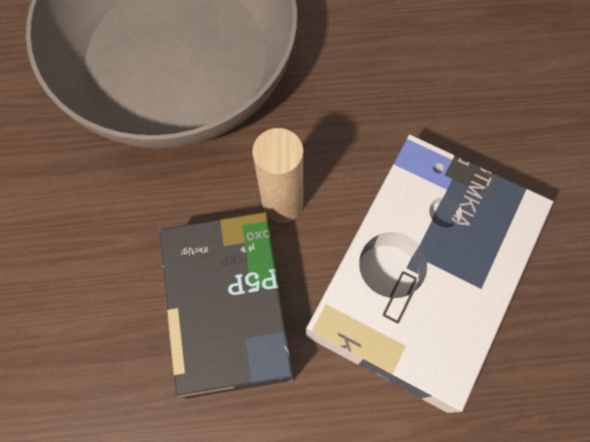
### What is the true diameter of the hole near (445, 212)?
1.6 cm

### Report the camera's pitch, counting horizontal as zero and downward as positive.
72 deg

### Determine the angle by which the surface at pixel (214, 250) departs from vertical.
90 deg

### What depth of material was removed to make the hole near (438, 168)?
0.6 cm

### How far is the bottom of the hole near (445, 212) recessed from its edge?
1.0 cm

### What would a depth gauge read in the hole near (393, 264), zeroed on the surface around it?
2.5 cm

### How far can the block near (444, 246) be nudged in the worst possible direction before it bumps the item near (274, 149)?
3.5 cm

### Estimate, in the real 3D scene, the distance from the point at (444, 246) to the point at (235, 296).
10.5 cm

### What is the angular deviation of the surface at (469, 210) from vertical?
90 deg

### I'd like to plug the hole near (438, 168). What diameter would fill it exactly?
0.6 cm

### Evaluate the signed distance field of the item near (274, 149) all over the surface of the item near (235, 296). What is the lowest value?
0.6 cm

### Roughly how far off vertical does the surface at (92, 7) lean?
35 deg

